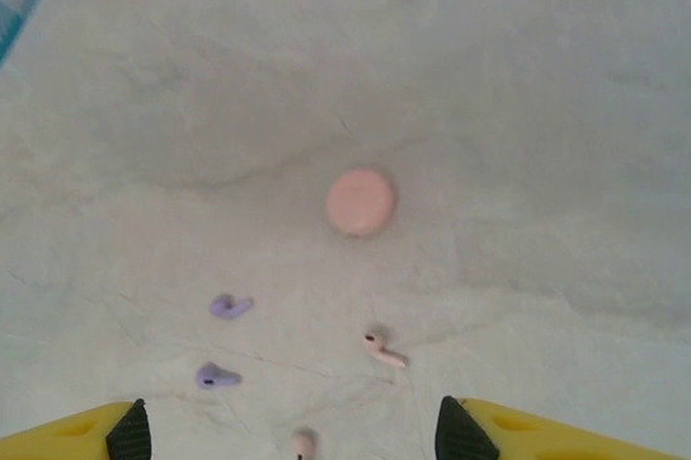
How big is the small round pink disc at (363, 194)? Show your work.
Actual span ≈ 4.9 cm
Edge pixels: (345, 232), (376, 170)
Span in the image = sqrt((376 - 345)^2 + (232 - 170)^2) = 69 px
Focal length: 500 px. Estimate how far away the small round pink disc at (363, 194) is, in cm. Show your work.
Distance from the camera = focal length * actual span / span in the image = 500 * 4.9 / 69 = 35.5 cm
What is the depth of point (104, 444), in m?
0.07
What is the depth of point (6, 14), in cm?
70.3
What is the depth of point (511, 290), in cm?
30.7
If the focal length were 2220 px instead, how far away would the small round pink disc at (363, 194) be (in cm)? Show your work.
Distance from the camera = focal length * actual span / span in the image = 2220 * 4.9 / 69 = 157.7 cm
